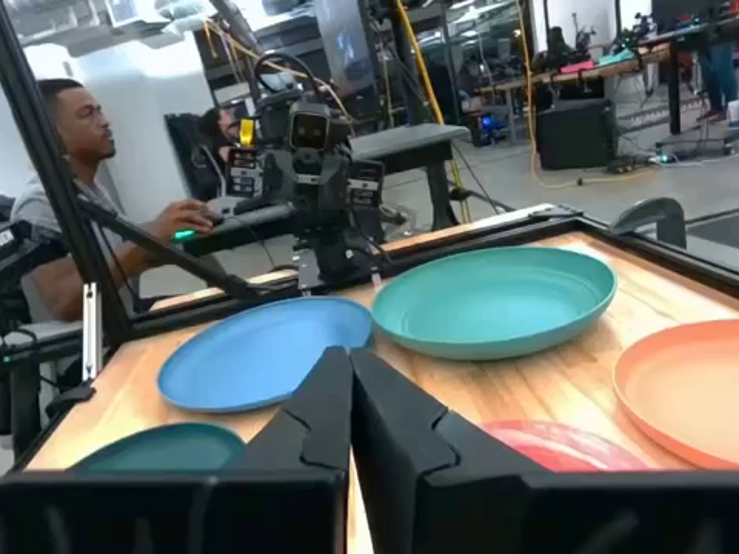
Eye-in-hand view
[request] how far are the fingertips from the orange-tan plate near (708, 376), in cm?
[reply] I'd put it at 39.9 cm.
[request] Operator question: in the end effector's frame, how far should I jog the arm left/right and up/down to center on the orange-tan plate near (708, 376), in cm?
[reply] It's 29.3 cm to the right and 14.4 cm down in the gripper's frame.
